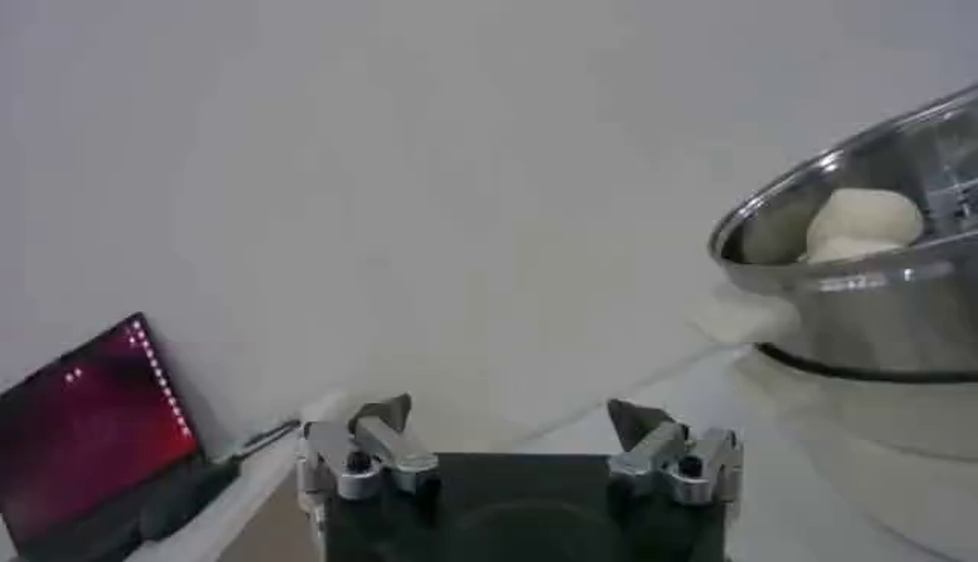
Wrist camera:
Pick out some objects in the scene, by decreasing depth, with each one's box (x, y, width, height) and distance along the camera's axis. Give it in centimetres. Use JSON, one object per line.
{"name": "laptop", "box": [0, 313, 206, 249], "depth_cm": 82.5}
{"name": "black computer mouse", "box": [139, 461, 101, 80], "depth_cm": 54.4}
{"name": "white round appliance base", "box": [737, 354, 241, 206], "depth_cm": 32.3}
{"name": "metal steamer pot", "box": [709, 86, 269, 296], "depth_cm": 24.5}

